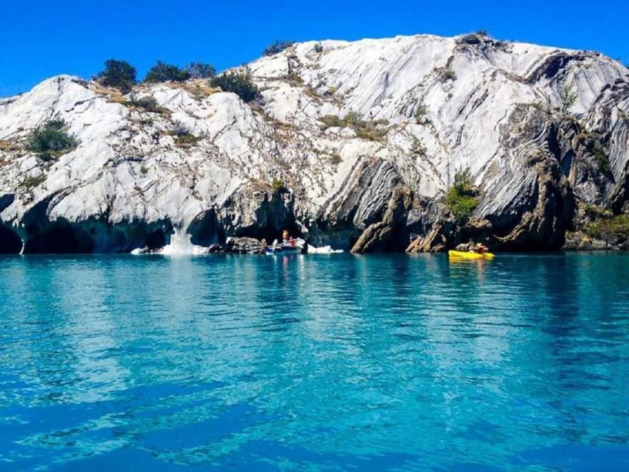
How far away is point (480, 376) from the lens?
1433cm

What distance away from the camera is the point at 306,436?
10.5 metres

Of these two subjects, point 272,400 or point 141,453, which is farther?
point 272,400

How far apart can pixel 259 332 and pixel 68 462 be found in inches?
434

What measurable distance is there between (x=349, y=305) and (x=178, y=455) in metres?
17.7

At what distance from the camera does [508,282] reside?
3689 cm

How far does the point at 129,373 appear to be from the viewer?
584 inches

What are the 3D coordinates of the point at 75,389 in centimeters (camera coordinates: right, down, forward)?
(-563, 361, 1342)

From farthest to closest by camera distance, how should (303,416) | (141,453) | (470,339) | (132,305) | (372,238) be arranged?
(372,238)
(132,305)
(470,339)
(303,416)
(141,453)

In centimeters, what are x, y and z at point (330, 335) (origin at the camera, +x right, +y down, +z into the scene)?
(56, 345, 1968)

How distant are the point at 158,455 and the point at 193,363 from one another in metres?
6.14

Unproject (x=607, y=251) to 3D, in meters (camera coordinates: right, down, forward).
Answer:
(38.12, 2.01, 73.52)

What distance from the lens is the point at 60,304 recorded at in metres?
27.4

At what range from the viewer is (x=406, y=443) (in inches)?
404

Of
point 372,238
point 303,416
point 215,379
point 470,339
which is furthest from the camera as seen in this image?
point 372,238

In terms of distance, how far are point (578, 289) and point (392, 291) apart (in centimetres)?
1037

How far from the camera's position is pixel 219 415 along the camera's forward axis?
11605 mm

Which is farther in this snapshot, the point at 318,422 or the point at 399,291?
the point at 399,291

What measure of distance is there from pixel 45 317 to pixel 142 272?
77.2 ft

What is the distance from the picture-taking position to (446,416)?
11569 mm

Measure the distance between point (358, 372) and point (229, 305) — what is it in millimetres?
13434

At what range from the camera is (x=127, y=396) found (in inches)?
509
